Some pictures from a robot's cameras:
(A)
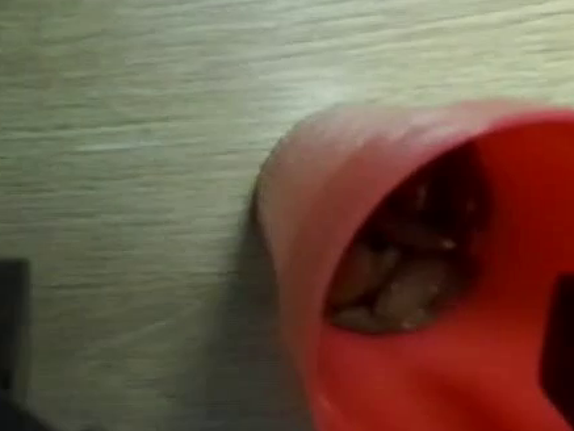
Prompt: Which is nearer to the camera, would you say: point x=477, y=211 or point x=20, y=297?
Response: point x=20, y=297

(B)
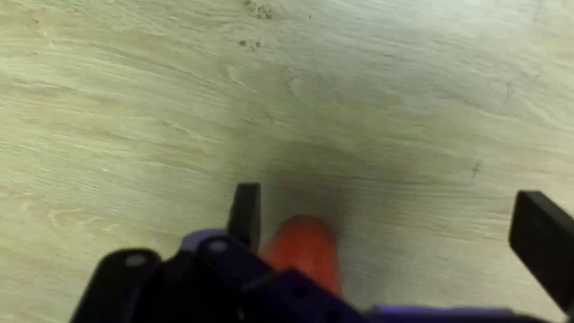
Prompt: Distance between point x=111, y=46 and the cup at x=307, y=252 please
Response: about 226 millimetres

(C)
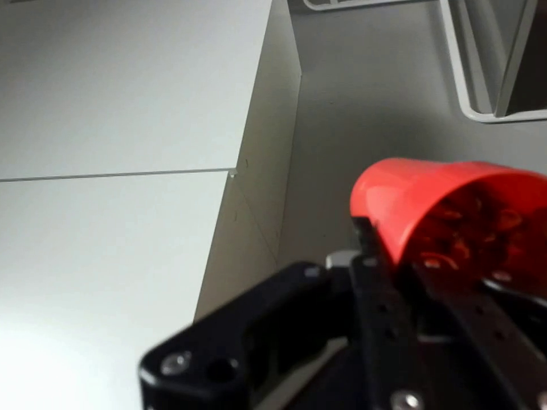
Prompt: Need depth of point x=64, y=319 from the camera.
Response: about 484 millimetres

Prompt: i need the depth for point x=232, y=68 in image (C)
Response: about 701 millimetres

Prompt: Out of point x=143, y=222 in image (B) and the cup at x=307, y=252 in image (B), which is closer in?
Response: the cup at x=307, y=252 in image (B)

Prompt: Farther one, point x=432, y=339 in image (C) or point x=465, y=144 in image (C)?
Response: point x=465, y=144 in image (C)

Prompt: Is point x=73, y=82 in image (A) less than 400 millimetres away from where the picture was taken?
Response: yes

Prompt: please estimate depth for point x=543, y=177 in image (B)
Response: about 362 millimetres

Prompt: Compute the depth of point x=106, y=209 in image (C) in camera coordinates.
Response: about 570 millimetres

